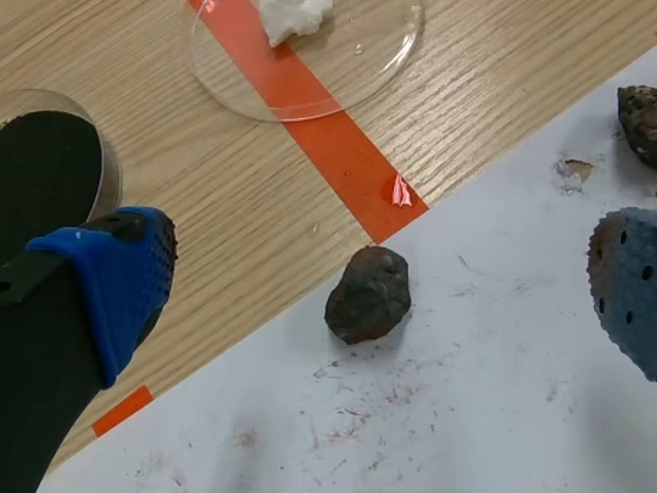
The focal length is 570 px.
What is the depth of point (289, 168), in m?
0.192
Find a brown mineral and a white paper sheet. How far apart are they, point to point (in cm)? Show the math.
Brown mineral: pixel (367, 293), depth ≈ 14.7 cm
White paper sheet: pixel (443, 482), depth ≈ 14.5 cm
Gap across the image ≈ 5.2 cm
Depth gap = 14.7 − 14.5 = 0.2 cm
Straight-line distance = √(gap across the image² + depth gap²) = √(5.2² + 0.2²) = 5.2 cm
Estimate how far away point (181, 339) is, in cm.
17.5
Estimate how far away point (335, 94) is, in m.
0.200
